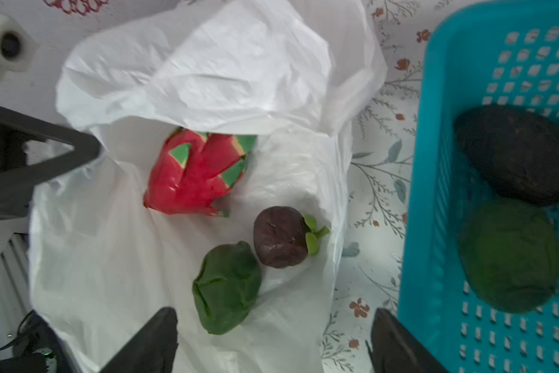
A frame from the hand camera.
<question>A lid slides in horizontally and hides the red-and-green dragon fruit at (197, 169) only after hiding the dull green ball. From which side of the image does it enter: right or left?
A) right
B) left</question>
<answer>A</answer>
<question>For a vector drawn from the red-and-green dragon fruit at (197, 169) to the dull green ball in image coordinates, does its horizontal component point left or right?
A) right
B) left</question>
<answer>A</answer>
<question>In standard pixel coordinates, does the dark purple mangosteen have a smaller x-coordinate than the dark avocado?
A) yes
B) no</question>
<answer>A</answer>
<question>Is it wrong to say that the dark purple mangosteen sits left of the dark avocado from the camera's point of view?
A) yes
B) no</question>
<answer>B</answer>
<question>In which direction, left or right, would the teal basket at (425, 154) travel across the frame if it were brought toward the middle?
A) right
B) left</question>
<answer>B</answer>
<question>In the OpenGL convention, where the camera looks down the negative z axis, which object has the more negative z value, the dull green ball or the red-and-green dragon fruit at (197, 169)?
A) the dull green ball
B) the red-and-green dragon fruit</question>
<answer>B</answer>
